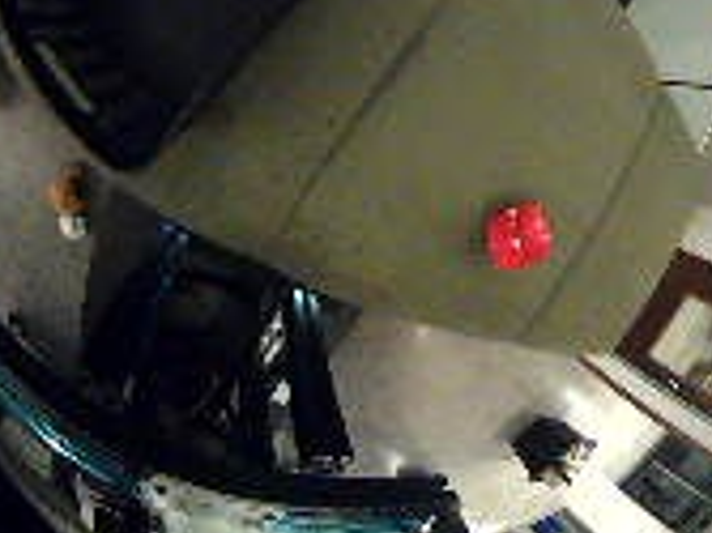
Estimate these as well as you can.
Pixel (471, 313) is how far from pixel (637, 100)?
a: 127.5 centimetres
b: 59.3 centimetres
b
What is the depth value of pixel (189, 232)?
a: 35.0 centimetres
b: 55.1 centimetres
b
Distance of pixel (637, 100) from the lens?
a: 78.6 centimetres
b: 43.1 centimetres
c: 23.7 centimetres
b
